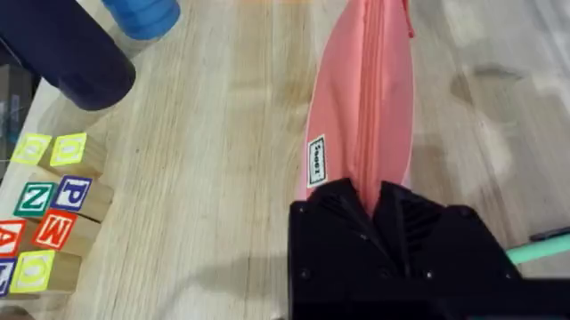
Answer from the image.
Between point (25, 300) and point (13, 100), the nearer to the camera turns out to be point (25, 300).
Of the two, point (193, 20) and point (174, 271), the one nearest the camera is point (174, 271).
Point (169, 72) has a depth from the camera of 13.9 inches.
